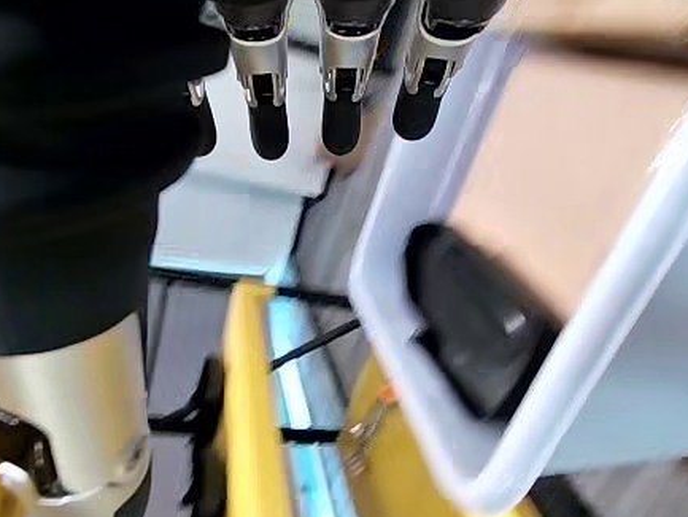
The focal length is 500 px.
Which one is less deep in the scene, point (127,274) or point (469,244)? Point (127,274)
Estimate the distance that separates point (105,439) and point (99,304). 2.4 centimeters
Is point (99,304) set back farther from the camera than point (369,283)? No
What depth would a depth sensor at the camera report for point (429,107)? 15.0 centimeters
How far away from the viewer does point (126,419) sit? 7.6 centimeters
